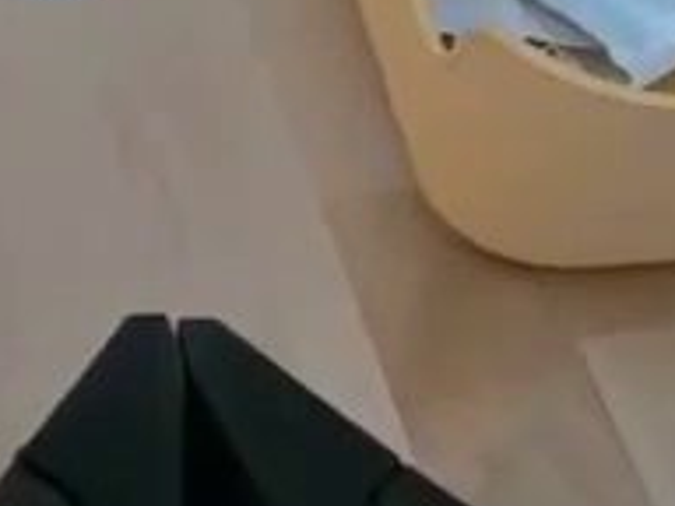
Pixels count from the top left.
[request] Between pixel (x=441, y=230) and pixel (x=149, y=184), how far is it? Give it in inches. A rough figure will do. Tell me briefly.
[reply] About 3in apart.
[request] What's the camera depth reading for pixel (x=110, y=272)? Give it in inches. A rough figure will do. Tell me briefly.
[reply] Close to 11in.
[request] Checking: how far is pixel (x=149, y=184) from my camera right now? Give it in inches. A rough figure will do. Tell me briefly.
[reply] Looks like 11in.
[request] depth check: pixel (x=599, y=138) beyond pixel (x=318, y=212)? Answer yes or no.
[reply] no
